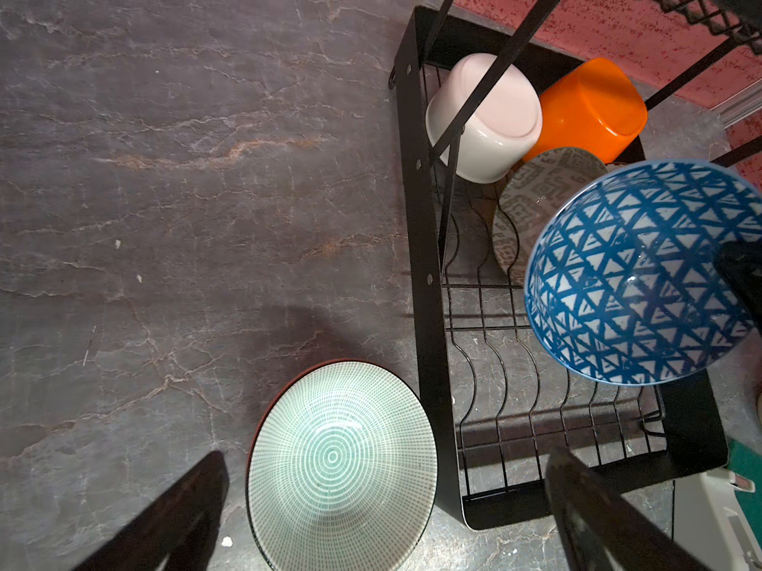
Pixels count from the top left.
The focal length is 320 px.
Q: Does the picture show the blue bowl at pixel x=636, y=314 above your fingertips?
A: Yep.
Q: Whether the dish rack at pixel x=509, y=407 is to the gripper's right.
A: yep
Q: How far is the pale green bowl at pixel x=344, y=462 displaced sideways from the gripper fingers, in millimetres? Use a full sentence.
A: The lateral move that lines the hand up with the pale green bowl at pixel x=344, y=462 is 28 millimetres left.
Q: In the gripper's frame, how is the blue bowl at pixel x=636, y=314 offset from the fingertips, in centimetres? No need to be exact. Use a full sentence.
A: Using the gripper's own axes, the move from the fingertips to the blue bowl at pixel x=636, y=314 is 16 centimetres right, 2 centimetres down and 11 centimetres forward.
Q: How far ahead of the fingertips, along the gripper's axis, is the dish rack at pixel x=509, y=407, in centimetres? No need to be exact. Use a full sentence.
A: The remaining forward travel before the fingers are even with the dish rack at pixel x=509, y=407 is 16 centimetres.
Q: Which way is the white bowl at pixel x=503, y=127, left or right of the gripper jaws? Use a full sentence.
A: Horizontally, the white bowl at pixel x=503, y=127 is offset from the gripper to the right.
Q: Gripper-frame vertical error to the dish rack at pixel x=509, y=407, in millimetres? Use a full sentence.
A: The gripper's vertical error to the dish rack at pixel x=509, y=407, expressed in its own frame, is 148 millimetres down.
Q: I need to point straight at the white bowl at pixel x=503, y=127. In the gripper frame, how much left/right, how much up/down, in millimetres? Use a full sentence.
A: In gripper coordinates, pointing the fingers straight at the white bowl at pixel x=503, y=127 calls for a shift of 107 millimetres right and 75 millimetres up.
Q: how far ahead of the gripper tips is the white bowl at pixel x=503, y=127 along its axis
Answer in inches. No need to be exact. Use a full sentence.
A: Depth-wise, along the approach, the white bowl at pixel x=503, y=127 lies in front of the fingers by 10 inches.
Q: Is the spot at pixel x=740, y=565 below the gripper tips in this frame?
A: Yep.
